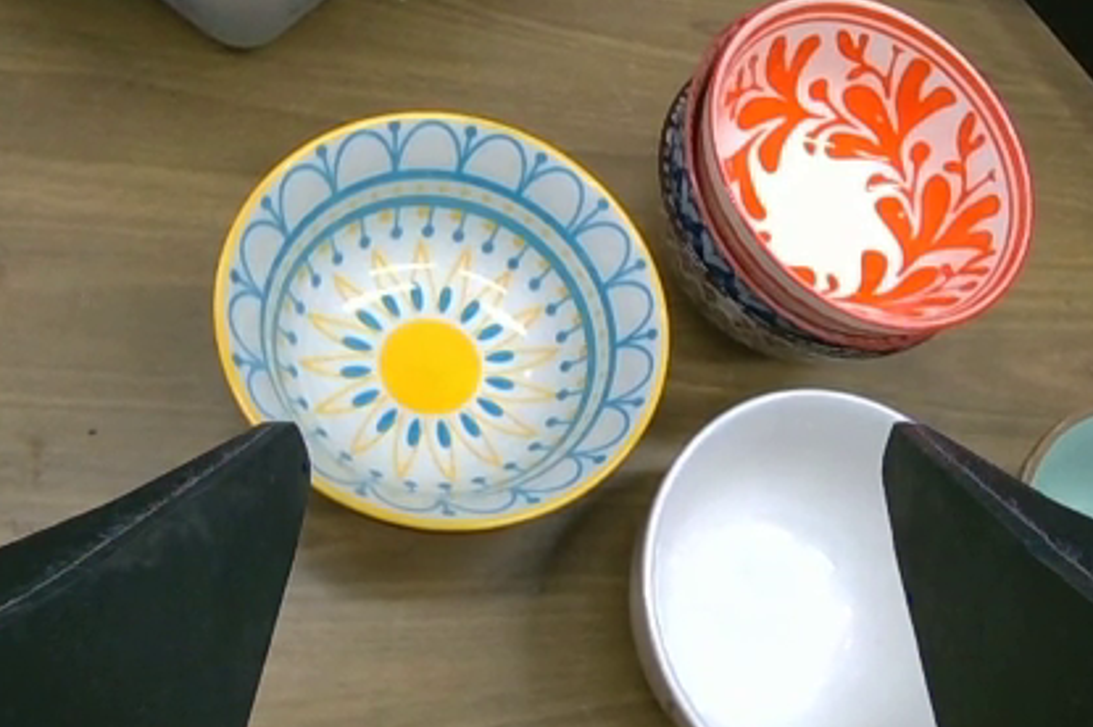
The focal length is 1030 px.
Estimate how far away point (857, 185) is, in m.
0.364
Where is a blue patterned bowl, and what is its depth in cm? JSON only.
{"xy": [683, 241], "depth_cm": 31.8}
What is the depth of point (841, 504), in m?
0.333
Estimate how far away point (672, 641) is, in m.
0.315
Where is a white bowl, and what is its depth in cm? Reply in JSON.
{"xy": [801, 599], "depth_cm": 33.4}
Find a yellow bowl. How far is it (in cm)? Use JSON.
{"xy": [441, 322], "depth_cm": 32.2}
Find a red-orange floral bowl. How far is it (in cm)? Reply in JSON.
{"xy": [854, 180], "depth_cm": 36.4}
